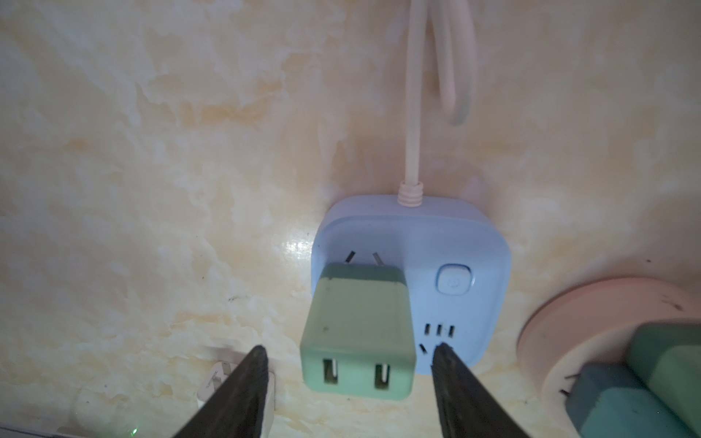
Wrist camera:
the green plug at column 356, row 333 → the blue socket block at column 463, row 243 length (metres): 0.062
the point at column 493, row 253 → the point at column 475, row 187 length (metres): 0.036
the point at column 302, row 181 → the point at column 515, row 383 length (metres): 0.208
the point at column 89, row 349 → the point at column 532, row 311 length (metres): 0.374
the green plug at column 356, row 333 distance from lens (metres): 0.086
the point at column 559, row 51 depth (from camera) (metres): 0.104
